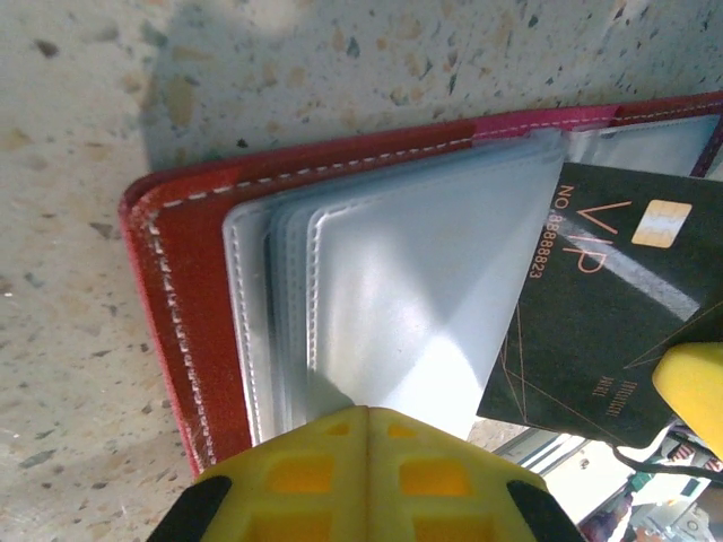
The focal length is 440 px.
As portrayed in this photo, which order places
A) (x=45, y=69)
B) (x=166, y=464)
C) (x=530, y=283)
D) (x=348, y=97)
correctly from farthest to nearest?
1. (x=530, y=283)
2. (x=166, y=464)
3. (x=348, y=97)
4. (x=45, y=69)

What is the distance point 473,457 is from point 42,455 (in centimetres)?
6.8

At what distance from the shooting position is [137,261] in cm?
5.6

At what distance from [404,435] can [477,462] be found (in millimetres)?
15

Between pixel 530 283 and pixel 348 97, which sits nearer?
pixel 348 97

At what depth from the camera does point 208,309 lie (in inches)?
2.52

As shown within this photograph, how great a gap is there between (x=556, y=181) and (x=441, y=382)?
0.170ft

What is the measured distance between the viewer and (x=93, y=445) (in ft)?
0.238

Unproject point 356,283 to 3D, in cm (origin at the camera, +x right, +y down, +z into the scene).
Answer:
(-0.1, 0.2, 6.9)

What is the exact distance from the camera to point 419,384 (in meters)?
0.098

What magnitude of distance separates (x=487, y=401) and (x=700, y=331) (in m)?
0.057

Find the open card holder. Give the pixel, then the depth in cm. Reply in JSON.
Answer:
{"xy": [182, 295], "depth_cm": 6.1}

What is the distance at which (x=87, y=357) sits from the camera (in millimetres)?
63

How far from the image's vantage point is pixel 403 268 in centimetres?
7.4

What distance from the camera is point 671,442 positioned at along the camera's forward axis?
0.670 metres

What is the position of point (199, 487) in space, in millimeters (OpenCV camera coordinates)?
(-23, 30, 61)

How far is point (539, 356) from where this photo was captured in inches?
4.66

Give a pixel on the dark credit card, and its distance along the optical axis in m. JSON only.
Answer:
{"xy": [589, 315], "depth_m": 0.110}
